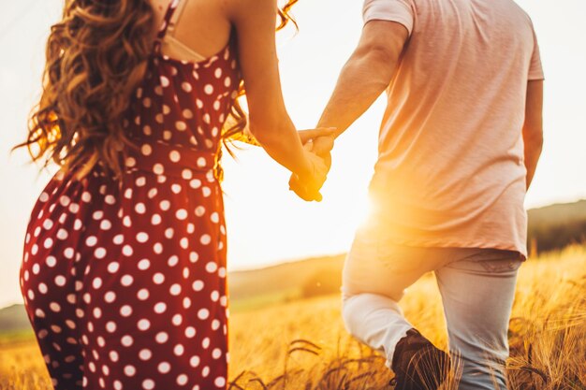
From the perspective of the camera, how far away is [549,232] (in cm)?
1214

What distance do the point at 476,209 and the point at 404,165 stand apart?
29 cm

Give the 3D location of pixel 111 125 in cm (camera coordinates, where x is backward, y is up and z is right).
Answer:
(-143, 15, -40)

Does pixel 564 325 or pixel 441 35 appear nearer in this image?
pixel 441 35

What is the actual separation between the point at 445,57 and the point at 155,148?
1244mm

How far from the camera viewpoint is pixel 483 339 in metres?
2.33

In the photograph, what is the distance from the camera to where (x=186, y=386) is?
1445 millimetres

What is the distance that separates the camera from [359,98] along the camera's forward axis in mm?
2418

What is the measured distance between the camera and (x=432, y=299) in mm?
4430

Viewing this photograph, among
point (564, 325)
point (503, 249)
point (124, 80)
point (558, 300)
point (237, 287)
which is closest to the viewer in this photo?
point (124, 80)

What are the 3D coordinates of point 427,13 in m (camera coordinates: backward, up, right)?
(-2.31, 0.65, 0.48)

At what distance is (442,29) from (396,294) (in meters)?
1.00

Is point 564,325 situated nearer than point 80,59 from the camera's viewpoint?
No

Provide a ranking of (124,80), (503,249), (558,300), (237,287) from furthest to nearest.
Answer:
(237,287) → (558,300) → (503,249) → (124,80)

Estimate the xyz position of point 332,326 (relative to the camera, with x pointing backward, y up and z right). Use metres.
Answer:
(-4.11, -0.84, 0.25)

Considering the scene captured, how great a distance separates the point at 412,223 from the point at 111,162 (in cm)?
123

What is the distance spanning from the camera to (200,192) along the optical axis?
1.52m

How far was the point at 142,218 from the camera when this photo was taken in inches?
57.1

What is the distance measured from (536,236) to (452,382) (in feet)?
34.9

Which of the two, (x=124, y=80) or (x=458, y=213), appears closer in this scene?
(x=124, y=80)

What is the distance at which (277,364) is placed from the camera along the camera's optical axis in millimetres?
3221

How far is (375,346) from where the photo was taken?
235cm

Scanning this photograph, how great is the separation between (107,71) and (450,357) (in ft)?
4.86
